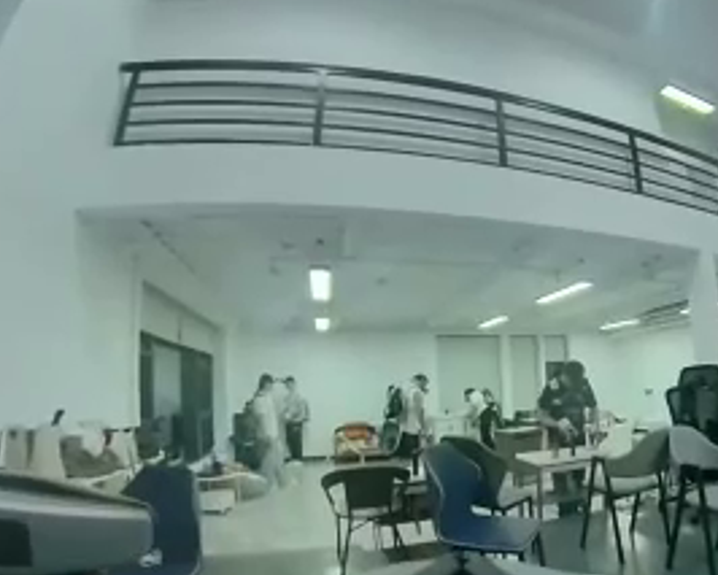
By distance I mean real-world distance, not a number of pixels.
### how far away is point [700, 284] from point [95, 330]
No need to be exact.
5.6 m

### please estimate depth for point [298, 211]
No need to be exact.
3.1 m

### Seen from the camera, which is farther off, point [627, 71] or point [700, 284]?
Point [627, 71]

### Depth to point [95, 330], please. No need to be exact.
3.2 m

